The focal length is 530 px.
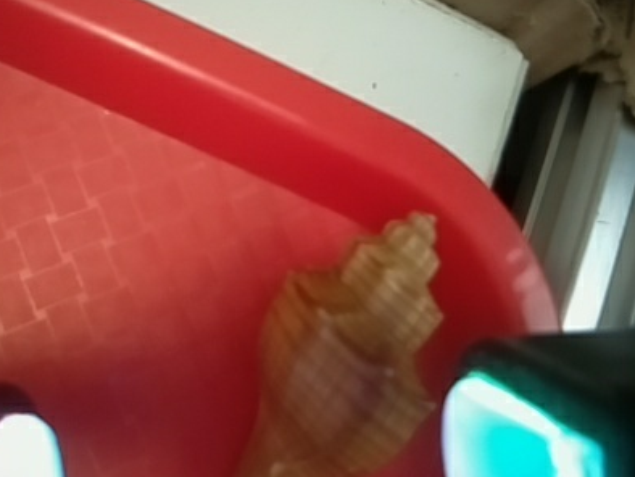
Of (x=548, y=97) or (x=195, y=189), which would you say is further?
(x=548, y=97)

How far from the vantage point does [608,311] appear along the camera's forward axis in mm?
116

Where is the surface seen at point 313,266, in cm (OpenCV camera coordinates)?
(-0.1, 0.6, 11.1)

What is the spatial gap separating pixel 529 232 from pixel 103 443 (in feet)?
0.335

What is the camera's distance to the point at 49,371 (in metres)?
0.095

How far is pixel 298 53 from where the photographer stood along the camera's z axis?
0.117 m

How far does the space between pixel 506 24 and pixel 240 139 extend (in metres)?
0.075

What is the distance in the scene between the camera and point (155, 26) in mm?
88

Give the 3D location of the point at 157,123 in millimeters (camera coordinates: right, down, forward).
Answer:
(-31, -23, 101)

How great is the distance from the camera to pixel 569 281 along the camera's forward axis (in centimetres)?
11.3

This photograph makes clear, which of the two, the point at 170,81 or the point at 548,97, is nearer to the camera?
the point at 170,81

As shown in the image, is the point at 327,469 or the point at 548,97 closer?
the point at 327,469

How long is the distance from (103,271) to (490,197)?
7.5 centimetres

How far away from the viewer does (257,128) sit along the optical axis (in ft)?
0.316

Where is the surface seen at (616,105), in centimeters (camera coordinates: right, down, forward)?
(6.5, -2.9, 11.8)

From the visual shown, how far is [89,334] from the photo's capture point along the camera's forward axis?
9.8 centimetres

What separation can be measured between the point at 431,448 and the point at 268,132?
0.246ft

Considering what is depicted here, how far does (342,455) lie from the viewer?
0.091 meters

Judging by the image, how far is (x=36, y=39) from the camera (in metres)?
0.089

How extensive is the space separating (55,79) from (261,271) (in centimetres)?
5.5

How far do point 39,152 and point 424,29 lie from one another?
0.091m
